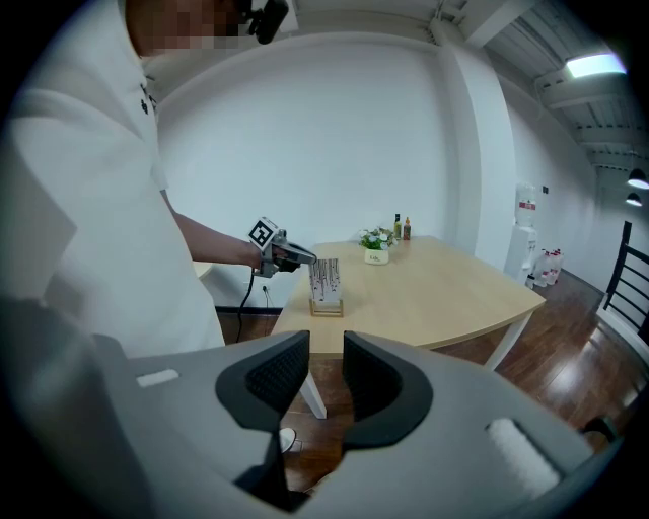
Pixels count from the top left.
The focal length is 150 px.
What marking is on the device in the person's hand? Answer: It has a square black-and-white marker pattern on it.
Which is nearer in depth, the spot at pixel (275, 142) or the card stand at (327, 313)? Answer: the card stand at (327, 313)
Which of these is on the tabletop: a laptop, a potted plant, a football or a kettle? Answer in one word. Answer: Plant
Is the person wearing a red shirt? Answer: No, it's white.
Depth of the spot at pixel (282, 165) from the viewer (mm)? Answer: about 1039 mm
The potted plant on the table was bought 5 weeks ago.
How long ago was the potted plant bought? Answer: The potted plant was bought 5 weeks ago.
What distance is there between the card stand at (327, 313) and the spot at pixel (289, 265) (mm)? Answer: about 185 mm
